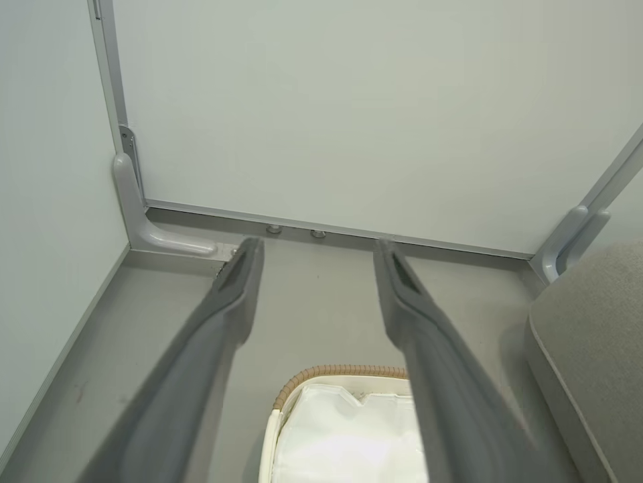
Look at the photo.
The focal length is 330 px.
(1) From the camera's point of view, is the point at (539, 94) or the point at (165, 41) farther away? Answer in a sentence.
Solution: Between the point at (539, 94) and the point at (165, 41), the one that lies farther from the camera is the point at (539, 94).
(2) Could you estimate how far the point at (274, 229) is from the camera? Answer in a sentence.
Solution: The distance between the lens and the point at (274, 229) is 785 millimeters.
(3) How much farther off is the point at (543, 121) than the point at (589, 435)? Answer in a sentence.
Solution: The front-to-back separation from the point at (589, 435) back to the point at (543, 121) is 139 millimeters.
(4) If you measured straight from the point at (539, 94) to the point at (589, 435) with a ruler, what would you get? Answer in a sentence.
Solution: From the point at (539, 94) to the point at (589, 435) it is 536 millimeters.
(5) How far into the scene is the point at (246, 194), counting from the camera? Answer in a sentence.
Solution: The point at (246, 194) sits 660 millimeters from the camera.
